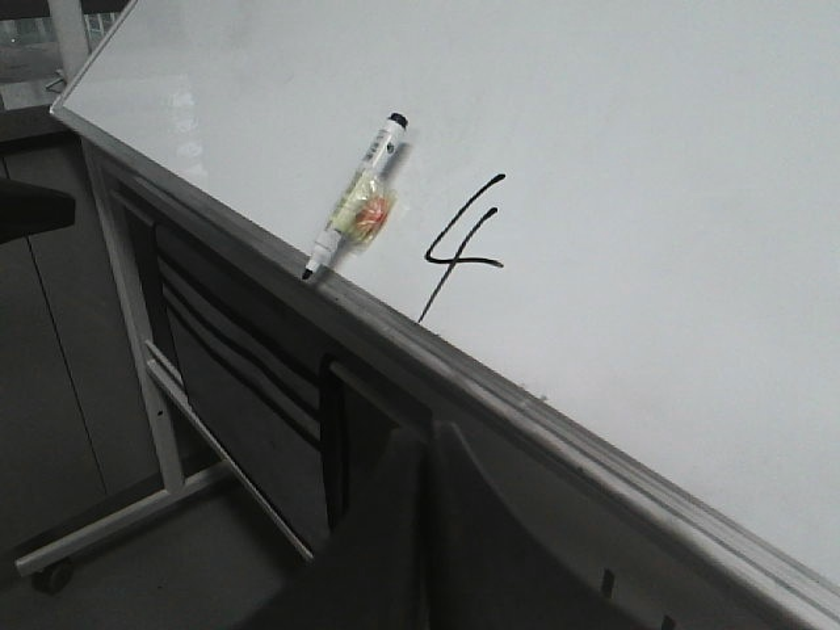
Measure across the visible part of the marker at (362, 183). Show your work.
Actual span ≈ 12.8 cm
Endpoints: (306, 279), (402, 116)
Apparent span = √((402 − 306)² + (279 − 116)²) = 189 px
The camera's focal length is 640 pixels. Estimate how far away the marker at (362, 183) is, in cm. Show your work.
Distance from the camera = focal length × actual span / apparent span = 640 × 12.8 / 189 = 43.3 cm
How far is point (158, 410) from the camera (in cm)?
118.9
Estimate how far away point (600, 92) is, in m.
0.383
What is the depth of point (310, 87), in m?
0.550
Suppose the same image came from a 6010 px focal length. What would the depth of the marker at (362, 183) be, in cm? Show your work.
Distance from the camera = focal length × actual span / apparent span = 6010 × 12.8 / 189 = 407.0 cm
